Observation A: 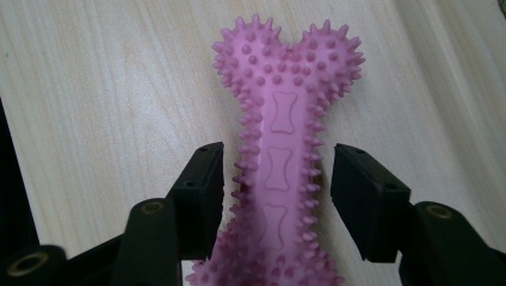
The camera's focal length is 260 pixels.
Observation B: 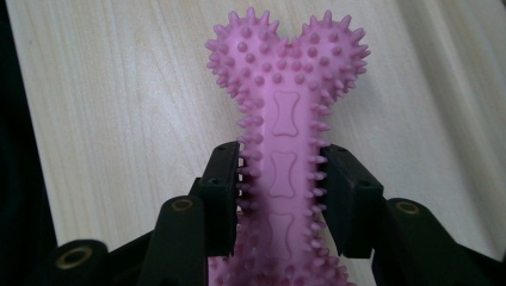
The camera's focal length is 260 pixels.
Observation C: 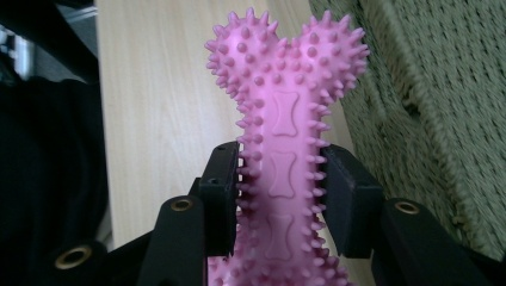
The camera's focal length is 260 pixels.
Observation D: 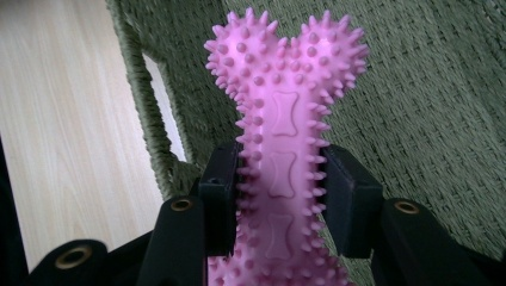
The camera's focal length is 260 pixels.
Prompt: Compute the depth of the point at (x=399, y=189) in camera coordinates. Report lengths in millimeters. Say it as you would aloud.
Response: Two hundred fifteen millimetres

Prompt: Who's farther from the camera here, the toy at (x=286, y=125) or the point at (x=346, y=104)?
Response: The point at (x=346, y=104)

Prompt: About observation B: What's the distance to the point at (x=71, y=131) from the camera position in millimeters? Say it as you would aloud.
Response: One hundred thirty-eight millimetres

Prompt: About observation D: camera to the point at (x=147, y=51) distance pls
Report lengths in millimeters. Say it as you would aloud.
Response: One hundred seventy-four millimetres

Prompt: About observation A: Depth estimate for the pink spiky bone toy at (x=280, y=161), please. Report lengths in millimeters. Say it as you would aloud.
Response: Eighty millimetres

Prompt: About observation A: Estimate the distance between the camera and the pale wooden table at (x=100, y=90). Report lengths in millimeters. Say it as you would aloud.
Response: One hundred twenty-nine millimetres

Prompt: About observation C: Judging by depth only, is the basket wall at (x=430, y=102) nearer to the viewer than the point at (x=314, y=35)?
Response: No

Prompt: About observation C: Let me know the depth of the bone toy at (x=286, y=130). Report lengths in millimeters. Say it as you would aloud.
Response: Seventy-eight millimetres

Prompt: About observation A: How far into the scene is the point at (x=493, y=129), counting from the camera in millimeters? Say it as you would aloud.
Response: One hundred seventeen millimetres

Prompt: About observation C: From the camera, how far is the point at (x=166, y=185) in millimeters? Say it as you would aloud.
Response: Two hundred fifty-two millimetres

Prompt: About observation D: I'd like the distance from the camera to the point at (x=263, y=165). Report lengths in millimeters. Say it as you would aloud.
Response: Seventy-eight millimetres

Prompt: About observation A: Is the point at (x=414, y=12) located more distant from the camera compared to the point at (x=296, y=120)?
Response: Yes

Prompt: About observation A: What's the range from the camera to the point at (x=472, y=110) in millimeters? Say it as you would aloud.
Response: One hundred eighteen millimetres

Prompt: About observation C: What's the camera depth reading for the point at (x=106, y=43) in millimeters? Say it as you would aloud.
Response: Three hundred three millimetres

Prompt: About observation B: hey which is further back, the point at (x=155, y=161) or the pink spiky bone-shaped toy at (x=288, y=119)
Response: The point at (x=155, y=161)

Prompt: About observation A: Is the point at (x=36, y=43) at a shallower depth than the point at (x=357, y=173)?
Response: No

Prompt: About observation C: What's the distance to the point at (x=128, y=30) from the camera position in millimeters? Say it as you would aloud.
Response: Three hundred one millimetres

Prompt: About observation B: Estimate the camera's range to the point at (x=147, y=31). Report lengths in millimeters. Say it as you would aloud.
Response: One hundred thirty-eight millimetres

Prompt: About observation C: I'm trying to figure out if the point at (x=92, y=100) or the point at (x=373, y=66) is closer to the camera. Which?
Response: The point at (x=373, y=66)

